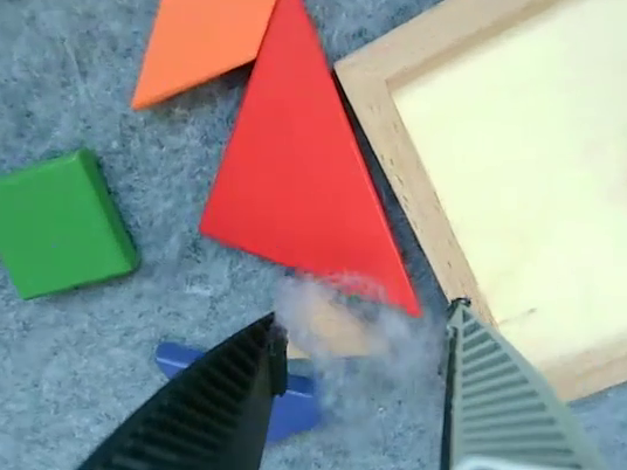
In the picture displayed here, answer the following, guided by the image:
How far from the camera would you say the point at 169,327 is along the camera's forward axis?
0.16 m

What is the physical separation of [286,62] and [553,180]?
77 mm

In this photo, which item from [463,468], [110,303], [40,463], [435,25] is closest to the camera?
[463,468]

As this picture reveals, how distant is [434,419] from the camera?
6.87 inches

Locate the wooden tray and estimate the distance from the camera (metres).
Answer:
(401, 166), 0.136 metres

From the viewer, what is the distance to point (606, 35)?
13.0 centimetres

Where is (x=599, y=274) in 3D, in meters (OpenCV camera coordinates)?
(0.082, 0.011, 0.152)

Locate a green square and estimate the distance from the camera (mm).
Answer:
[50, 219], 143 mm

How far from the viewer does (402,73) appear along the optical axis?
5.06 inches

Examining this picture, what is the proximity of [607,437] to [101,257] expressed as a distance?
17.2cm

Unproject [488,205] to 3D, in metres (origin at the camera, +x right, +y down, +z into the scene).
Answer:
(0.048, -0.008, 0.145)

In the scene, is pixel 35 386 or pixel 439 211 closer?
pixel 439 211

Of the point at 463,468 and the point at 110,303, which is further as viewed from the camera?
the point at 110,303

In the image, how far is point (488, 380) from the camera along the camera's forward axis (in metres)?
0.10

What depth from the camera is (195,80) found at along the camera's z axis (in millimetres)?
130

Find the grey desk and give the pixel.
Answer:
(33, 388)

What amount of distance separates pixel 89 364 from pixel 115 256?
46 millimetres

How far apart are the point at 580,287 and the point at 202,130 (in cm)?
11.6

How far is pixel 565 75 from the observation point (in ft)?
0.44

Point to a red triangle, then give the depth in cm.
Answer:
(302, 166), 13.7 cm

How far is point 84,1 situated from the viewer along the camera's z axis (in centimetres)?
13.3
